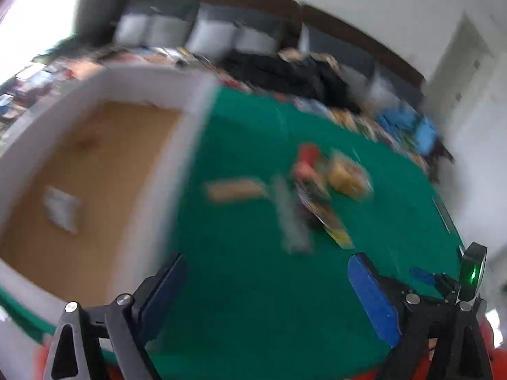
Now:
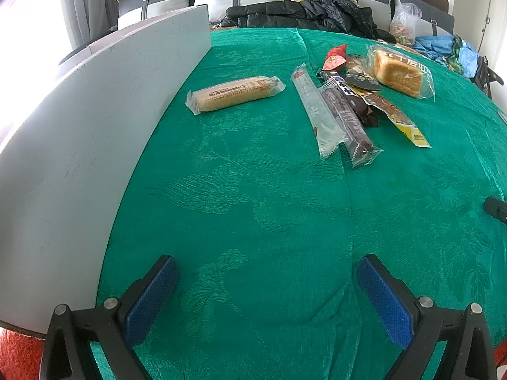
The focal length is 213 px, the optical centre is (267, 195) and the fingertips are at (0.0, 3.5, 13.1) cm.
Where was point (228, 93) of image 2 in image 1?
[226, 193]
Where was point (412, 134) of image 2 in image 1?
[340, 238]
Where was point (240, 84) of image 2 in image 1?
[234, 184]
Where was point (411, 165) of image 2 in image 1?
[334, 260]
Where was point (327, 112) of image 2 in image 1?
[288, 220]
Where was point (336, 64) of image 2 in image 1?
[303, 172]
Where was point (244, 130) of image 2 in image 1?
[237, 224]
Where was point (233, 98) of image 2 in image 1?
[230, 198]
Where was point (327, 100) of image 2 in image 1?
[290, 211]
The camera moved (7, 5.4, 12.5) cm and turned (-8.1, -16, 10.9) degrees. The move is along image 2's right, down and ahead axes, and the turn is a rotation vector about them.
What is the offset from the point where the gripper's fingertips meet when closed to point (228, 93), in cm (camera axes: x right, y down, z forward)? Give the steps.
Match in image 1: (226, 193)
Lens distortion: too large to triangulate
Depth by eye ≈ 19.4 cm
Right of the camera ≈ -3.9 cm
Down from the camera ≈ -10.3 cm
Offset = (right, down, depth) − fingertips = (-3.9, -10.3, 19.4) − (0.0, 3.5, 13.1) = (-3.9, -13.8, 6.3) cm
Between the fingers? no
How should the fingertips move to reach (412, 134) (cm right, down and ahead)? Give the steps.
Match in image 1: (340, 238)
Lens distortion: too large to triangulate
Depth by eye ≈ 16.6 cm
Right of the camera ≈ 14.2 cm
Down from the camera ≈ -6.0 cm
Offset = (right, down, depth) − fingertips = (14.2, -6.0, 16.6) − (0.0, 3.5, 13.1) = (14.2, -9.5, 3.5) cm
Between the fingers? no
